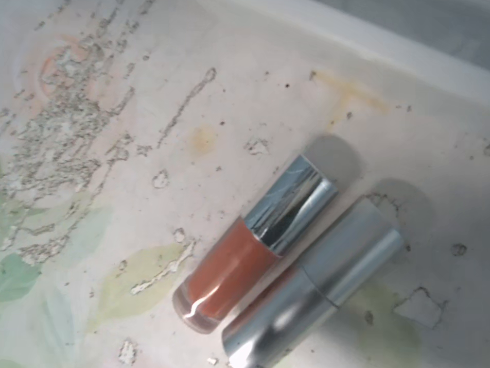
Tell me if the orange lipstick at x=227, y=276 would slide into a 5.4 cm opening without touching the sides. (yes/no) Yes.
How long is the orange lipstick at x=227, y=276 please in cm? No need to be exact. 7
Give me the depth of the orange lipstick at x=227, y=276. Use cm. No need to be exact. 13
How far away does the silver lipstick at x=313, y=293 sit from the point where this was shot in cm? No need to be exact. 12
